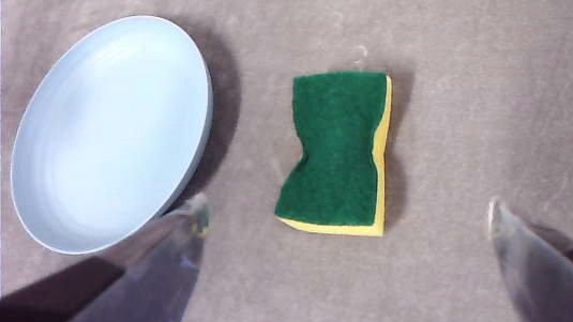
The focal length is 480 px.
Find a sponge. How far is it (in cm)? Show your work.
Location: (334, 150)
Edges: (328, 233), (338, 71)
Size in pixels = √((338 − 328)² + (233 − 71)²) = 162 px
True size ≈ 10.3 cm
Depth = focal length × true size / size in pixels = 480 × 10.3 / 162 = 30.5 cm
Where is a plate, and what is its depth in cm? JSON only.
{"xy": [110, 132], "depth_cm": 41.4}
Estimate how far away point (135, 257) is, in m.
0.094
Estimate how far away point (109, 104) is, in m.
0.425
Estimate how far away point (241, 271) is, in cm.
33.4
